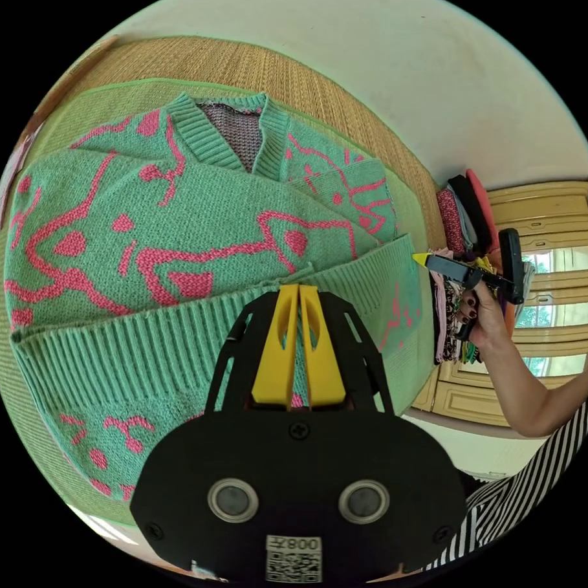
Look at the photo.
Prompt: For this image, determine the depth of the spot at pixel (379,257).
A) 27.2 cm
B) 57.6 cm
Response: A

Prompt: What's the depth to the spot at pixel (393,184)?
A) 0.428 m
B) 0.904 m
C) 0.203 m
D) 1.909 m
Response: A

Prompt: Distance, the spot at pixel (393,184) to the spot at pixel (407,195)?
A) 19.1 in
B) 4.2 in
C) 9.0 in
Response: B

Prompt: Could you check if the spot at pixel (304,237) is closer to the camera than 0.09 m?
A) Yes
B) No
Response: B

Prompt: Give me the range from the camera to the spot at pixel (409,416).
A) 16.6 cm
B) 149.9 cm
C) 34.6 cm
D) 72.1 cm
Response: B

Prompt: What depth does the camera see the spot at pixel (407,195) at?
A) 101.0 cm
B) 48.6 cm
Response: B

